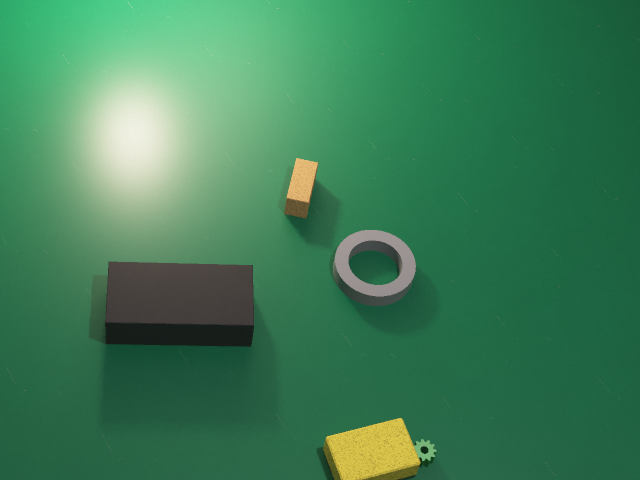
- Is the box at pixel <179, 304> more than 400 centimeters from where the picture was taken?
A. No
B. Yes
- A
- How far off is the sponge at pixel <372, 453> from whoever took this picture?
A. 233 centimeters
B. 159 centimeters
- B
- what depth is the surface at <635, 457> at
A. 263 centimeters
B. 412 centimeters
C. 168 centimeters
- C
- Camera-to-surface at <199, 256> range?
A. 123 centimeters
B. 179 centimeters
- B
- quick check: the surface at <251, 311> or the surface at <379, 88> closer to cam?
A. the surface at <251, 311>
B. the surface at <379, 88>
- A
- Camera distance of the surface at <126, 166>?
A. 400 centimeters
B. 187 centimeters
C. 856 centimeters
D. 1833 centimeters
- B
